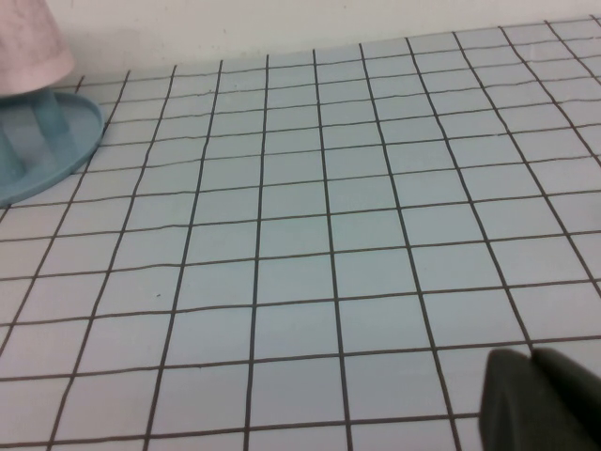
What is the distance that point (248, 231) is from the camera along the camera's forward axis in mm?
347

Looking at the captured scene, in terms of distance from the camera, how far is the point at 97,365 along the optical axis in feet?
0.926

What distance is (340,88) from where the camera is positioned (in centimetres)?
46.9

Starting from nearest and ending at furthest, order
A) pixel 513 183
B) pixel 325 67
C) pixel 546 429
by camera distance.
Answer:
pixel 546 429 → pixel 513 183 → pixel 325 67

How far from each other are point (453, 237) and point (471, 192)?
1.76 inches

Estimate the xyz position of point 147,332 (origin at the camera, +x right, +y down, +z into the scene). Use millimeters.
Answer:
(-75, 52, 295)

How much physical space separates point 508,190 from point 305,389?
189mm

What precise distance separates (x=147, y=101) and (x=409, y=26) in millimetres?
246

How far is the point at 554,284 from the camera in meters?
0.299

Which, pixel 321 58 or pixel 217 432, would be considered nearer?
pixel 217 432

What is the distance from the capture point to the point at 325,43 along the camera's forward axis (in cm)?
52.6

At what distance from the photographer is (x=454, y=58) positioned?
0.492 m

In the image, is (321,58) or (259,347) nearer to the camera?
(259,347)

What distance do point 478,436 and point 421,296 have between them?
7.9cm

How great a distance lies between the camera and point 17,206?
0.382m

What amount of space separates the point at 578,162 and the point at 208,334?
26.3cm

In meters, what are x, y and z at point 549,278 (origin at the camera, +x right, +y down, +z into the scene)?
(0.136, 0.024, 0.302)

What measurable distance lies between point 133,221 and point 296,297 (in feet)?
0.412

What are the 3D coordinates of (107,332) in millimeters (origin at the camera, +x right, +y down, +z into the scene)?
(-96, 52, 297)

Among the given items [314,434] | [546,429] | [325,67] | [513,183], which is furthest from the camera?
[325,67]

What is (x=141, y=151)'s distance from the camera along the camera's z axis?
0.422m

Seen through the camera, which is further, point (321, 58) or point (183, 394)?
point (321, 58)

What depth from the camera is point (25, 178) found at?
39.8 centimetres
